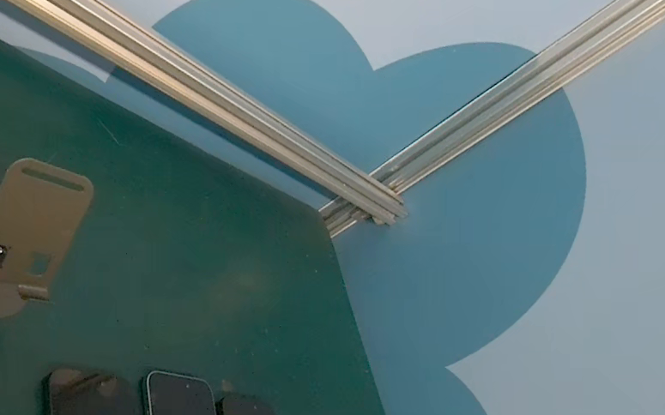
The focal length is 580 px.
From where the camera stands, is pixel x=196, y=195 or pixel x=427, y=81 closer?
pixel x=196, y=195
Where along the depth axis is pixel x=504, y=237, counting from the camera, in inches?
about 30.4 inches
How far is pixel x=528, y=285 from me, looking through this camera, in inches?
about 29.1 inches
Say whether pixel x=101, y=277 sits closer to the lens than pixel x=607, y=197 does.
yes
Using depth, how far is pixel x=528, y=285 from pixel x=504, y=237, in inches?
about 2.5 inches
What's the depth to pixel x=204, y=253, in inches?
about 22.6 inches
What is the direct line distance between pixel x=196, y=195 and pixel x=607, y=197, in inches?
about 18.0 inches
